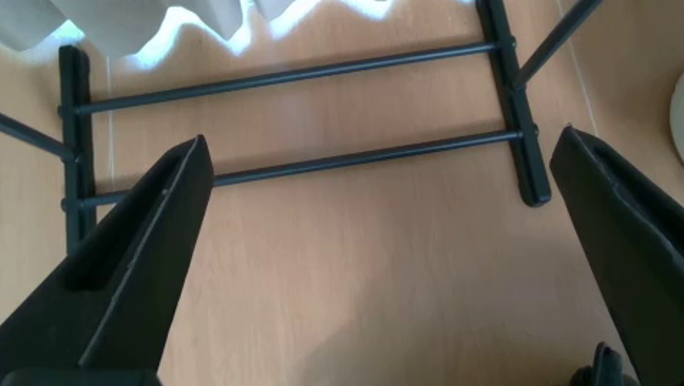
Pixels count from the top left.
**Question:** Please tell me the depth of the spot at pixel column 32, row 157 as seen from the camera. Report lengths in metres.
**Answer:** Around 0.813 m

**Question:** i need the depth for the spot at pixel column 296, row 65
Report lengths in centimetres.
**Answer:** Around 83.1 cm

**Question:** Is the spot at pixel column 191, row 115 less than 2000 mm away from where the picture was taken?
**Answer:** Yes

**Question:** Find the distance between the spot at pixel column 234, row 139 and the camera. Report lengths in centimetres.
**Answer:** Around 80.3 cm

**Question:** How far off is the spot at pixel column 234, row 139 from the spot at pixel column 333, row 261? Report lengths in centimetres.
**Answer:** Around 26.7 cm

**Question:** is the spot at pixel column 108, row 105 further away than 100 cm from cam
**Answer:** No

